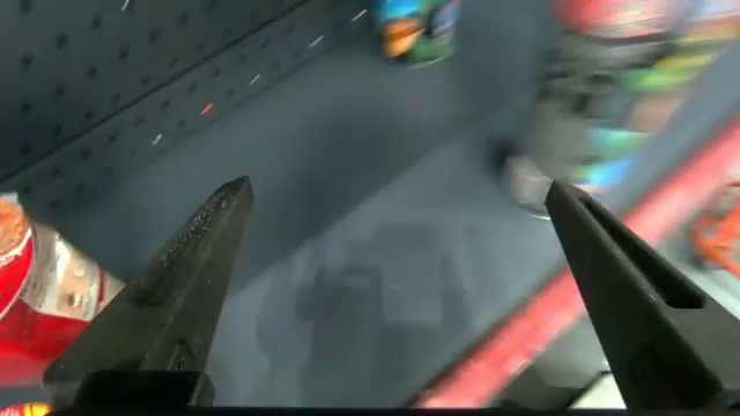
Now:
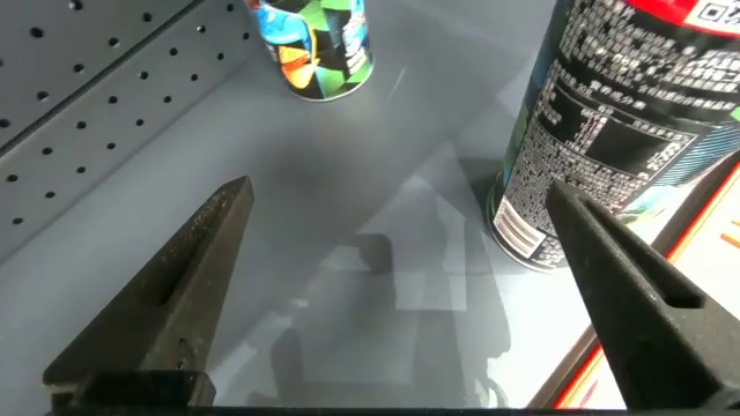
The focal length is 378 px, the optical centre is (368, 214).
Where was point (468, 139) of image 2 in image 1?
[524, 102]
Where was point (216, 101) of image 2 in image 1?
[330, 58]
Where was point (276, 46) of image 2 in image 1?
[390, 20]
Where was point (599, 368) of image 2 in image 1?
hidden
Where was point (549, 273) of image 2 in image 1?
hidden
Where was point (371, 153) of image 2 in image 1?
[449, 104]
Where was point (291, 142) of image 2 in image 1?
[388, 92]
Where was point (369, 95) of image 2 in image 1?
[450, 65]
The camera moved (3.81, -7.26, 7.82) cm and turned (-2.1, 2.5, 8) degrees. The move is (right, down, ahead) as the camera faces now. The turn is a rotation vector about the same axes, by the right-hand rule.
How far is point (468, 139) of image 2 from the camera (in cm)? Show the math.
Same point in image 1: (524, 102)
Lens distortion: small
With the camera's turn undone = (524, 102) rotated by (2.1, -2.5, -8) degrees = (489, 69)
Disparity in y = 69 − 139 = -70 px
Pixels from centre = 69 − 214 = -145 px
Depth = (focal length × move down − pixels from centre × move ahead) ÷ disparity = (378 × (-7.26) − (-145) × 7.82) ÷ (-70) = (-2744.28 − (-1133.9)) ÷ (-70) = -1610.38 ÷ (-70) = 23.0 cm
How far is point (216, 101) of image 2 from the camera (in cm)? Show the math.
Same point in image 1: (330, 58)
Lens distortion: small
With the camera's turn undone = (330, 58) rotated by (2.1, -2.5, -8) degrees = (290, 49)
Disparity in x = 290 − 216 = 74 px
Pixels from centre = 290 − 368 = -78 px
Depth = (focal length × move right − pixels from centre × move ahead) ÷ disparity = (378 × 3.81 − (-78) × 7.82) ÷ 74 = (1440.18 − (-609.96)) ÷ 74 = 2050.14 ÷ 74 = 27.7 cm
